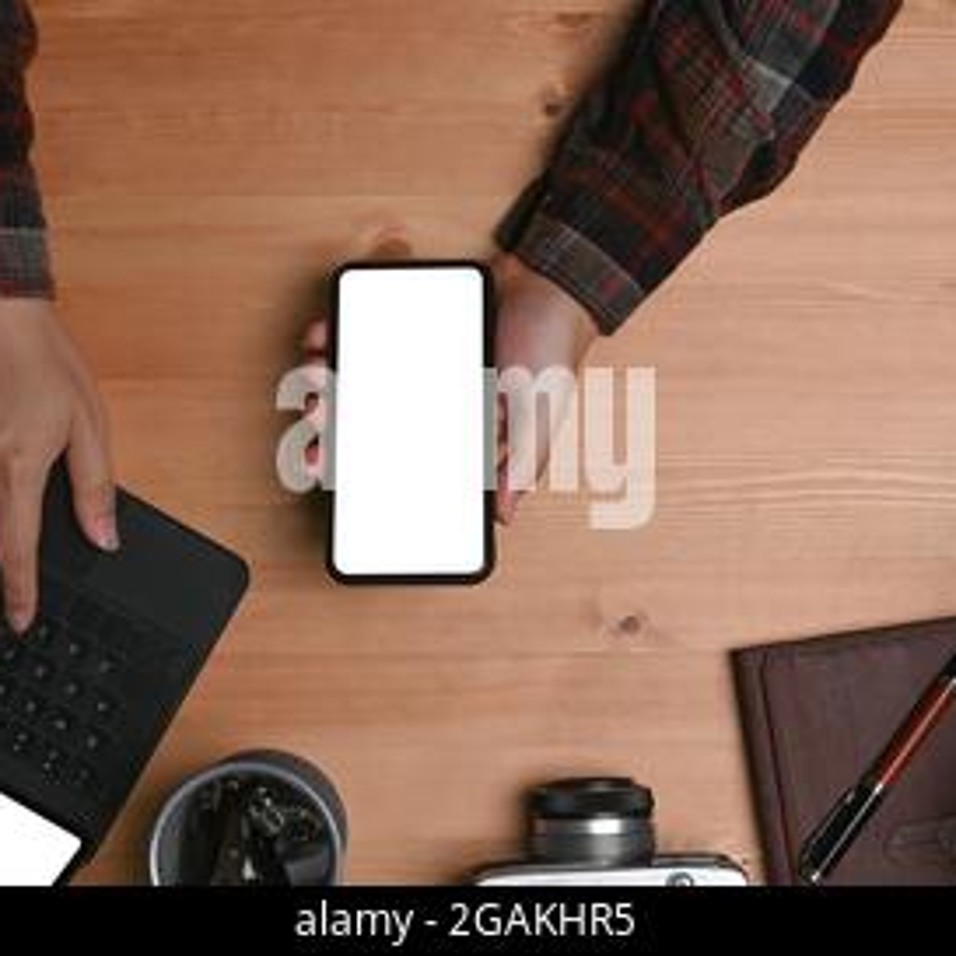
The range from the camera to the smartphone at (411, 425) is 116 centimetres.
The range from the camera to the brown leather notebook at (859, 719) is 118 centimetres.
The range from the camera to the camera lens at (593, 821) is 113 centimetres.
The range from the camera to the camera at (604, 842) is 113 centimetres.
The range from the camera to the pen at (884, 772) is 117 centimetres.
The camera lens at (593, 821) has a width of 5 centimetres.
